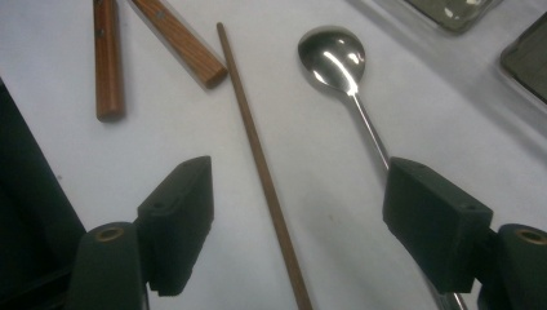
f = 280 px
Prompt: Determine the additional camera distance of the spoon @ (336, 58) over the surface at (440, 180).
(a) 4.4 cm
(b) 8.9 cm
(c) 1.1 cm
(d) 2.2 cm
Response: b

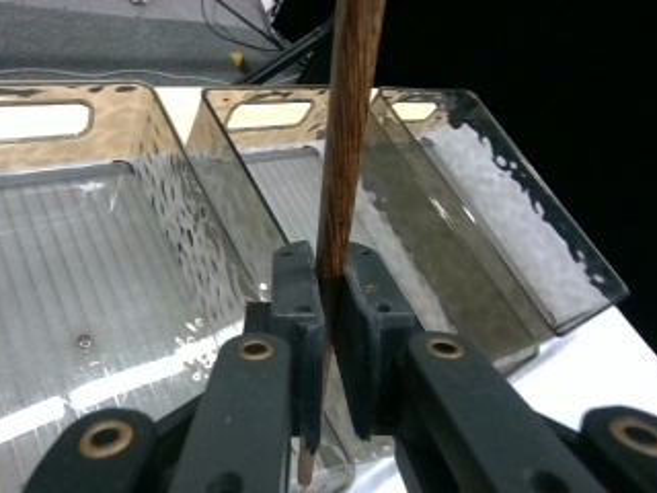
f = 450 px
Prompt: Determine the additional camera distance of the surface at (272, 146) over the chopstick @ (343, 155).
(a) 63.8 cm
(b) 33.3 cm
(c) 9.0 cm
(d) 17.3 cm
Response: b

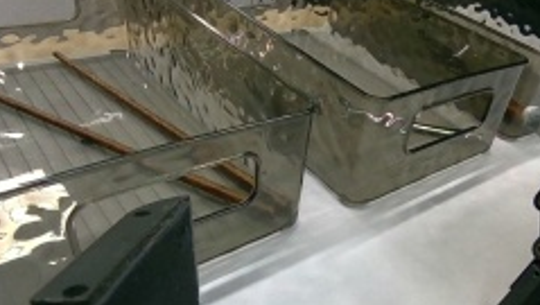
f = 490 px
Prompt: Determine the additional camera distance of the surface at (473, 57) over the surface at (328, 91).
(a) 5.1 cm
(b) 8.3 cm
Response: b

